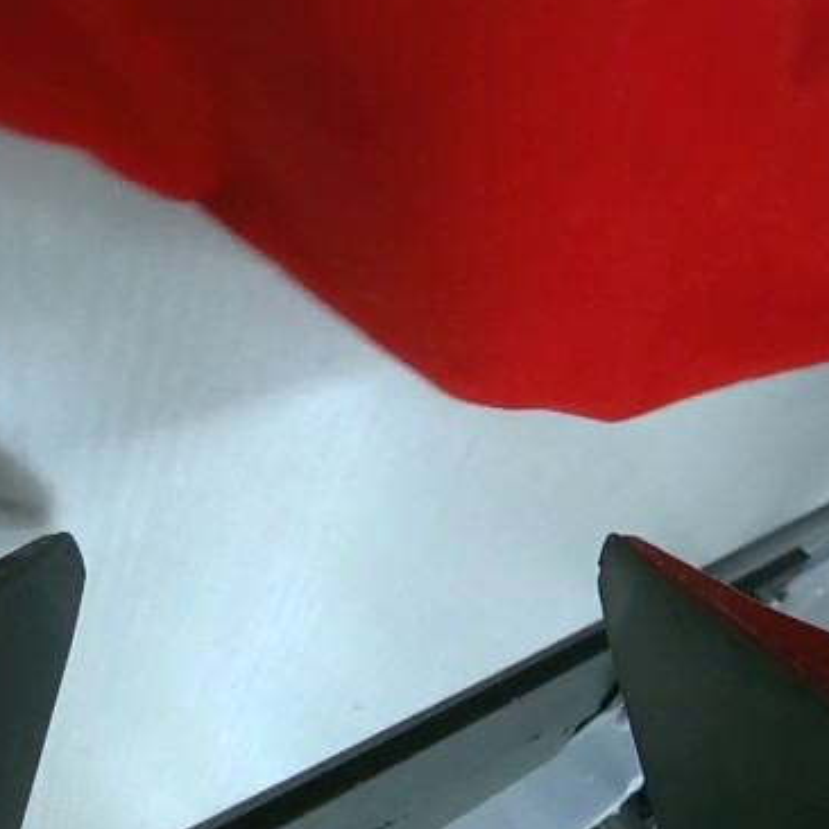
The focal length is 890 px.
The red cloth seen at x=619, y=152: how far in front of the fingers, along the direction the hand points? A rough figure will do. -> roughly 2 inches
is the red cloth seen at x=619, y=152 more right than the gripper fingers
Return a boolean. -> true
